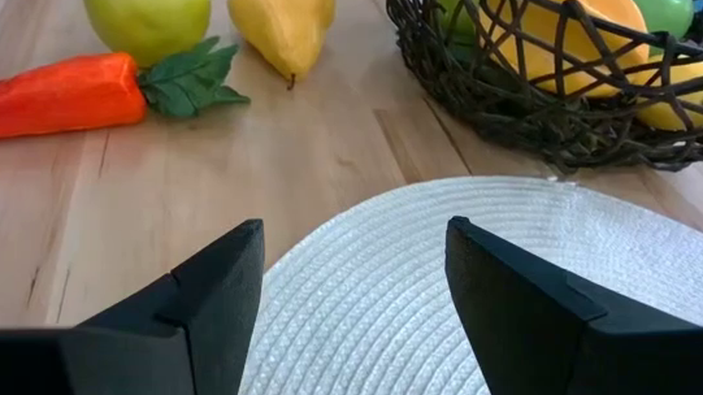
Query: Which lateral direction increases the gripper's distance from the red carrot?
Result: Right
Query: Is the basket at (576, 127) situated within 48 cm of the tips of the gripper's fingers, straight-line? Write 1 for yes and 0 for no.
Result: 1
